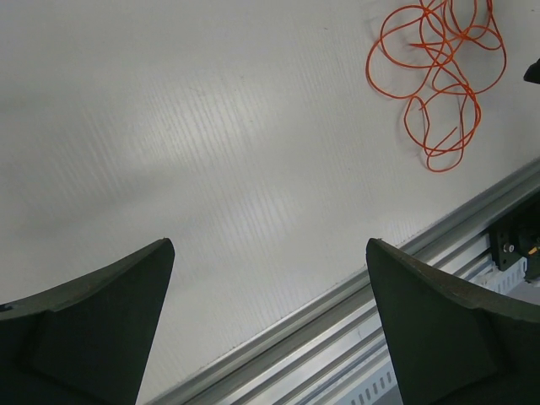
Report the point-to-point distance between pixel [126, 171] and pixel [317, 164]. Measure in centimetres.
about 15.5 cm

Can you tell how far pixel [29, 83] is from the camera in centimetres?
about 19.7 cm

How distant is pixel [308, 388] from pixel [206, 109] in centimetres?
about 28.7 cm

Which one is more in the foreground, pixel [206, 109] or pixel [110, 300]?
pixel [110, 300]

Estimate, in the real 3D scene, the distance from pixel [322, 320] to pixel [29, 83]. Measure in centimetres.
about 30.4 cm

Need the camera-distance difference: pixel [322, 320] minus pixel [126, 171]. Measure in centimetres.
about 10.1 cm

